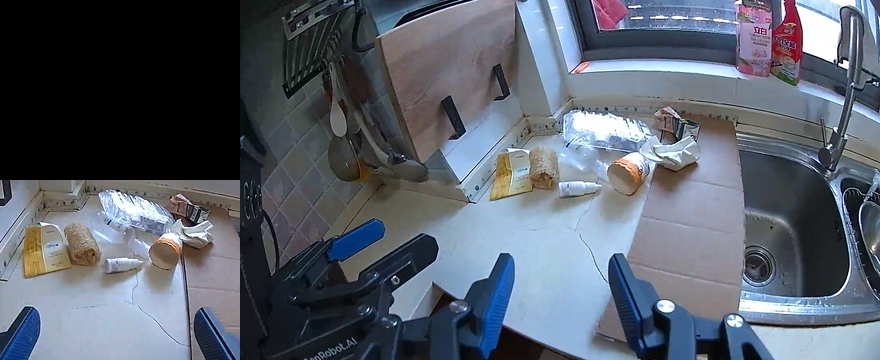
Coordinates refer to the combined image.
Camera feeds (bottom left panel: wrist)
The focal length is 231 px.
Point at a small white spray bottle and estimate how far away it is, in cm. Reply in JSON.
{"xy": [121, 263], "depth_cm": 41.3}
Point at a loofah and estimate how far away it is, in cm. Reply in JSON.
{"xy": [82, 243], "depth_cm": 41.1}
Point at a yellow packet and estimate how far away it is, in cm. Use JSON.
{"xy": [46, 249], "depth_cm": 45.5}
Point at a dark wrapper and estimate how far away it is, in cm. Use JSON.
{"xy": [190, 209], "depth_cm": 54.1}
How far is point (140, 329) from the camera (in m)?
0.335
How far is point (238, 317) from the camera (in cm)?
34.2
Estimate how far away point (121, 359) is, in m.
0.296
